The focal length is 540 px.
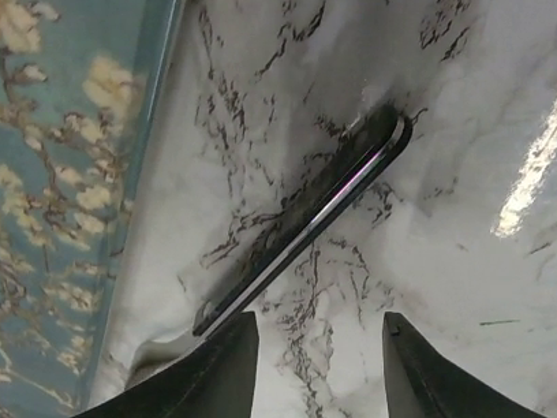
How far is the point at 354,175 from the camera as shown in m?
0.15

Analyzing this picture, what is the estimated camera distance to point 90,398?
286mm

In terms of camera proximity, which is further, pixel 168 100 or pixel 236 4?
pixel 168 100

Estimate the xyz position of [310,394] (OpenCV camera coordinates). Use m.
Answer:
(0.014, 0.084, 0.236)

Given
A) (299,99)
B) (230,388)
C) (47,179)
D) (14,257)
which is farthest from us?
(14,257)

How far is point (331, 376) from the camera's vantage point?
22.3 cm

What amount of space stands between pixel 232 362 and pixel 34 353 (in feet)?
0.58

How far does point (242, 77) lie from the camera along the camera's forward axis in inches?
5.67

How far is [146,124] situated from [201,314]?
0.263ft

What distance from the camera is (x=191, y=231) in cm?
18.6

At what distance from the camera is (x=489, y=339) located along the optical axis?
0.18m

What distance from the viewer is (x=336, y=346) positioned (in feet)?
0.68

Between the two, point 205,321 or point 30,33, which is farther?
point 205,321

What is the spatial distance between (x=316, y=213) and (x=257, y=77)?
0.04m

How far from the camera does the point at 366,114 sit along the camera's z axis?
14.1 centimetres

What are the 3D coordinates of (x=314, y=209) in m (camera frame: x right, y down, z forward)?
(0.011, 0.000, 0.161)

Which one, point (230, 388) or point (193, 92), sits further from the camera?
point (193, 92)

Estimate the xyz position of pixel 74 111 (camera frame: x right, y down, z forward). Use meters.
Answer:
(-0.056, -0.027, 0.159)

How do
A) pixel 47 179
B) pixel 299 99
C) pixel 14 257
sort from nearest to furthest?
1. pixel 299 99
2. pixel 47 179
3. pixel 14 257

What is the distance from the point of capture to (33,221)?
19.4 cm

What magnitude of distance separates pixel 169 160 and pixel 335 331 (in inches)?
3.48

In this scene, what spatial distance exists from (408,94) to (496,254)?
6.0cm

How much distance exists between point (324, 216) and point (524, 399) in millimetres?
121
